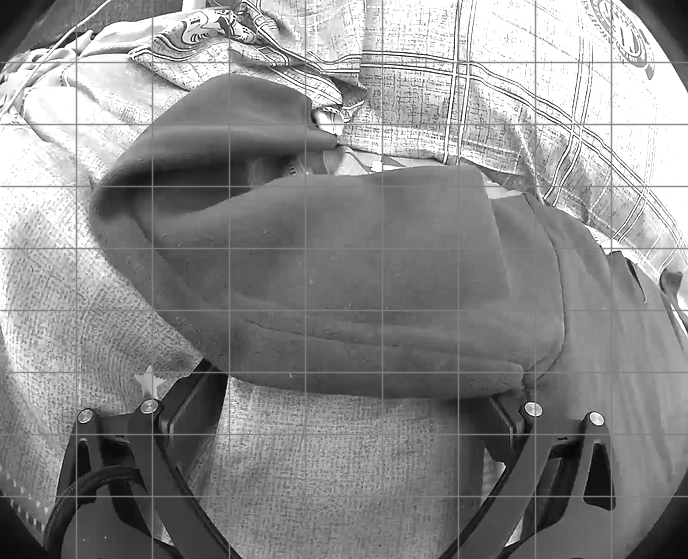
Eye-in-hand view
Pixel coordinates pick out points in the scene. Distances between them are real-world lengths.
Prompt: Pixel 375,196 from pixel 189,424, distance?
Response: 12 cm.

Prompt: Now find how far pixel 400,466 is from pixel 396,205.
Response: 11 cm.

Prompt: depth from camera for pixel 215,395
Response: 9 cm.

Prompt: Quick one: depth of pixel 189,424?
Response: 7 cm.

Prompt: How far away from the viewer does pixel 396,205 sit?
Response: 12 cm.

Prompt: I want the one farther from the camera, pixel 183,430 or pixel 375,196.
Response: Pixel 375,196.

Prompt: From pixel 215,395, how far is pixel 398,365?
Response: 7 cm.

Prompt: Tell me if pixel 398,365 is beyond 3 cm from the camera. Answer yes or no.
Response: Yes.

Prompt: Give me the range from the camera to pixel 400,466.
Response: 8 cm.

